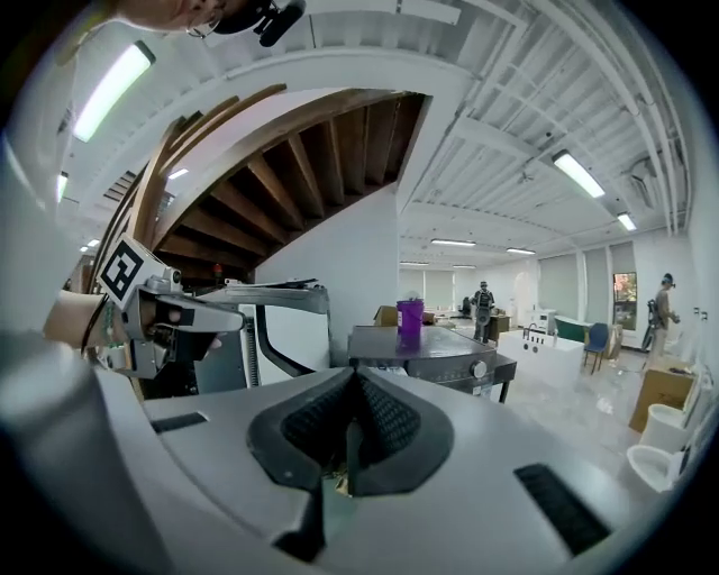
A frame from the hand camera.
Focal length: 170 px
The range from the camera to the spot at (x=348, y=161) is one hundred thirty-five centimetres.
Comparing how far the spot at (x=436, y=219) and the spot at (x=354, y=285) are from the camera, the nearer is the spot at (x=354, y=285).
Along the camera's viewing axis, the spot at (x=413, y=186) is one hundred ninety-one centimetres out.
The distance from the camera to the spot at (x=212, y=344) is eighteen centimetres.
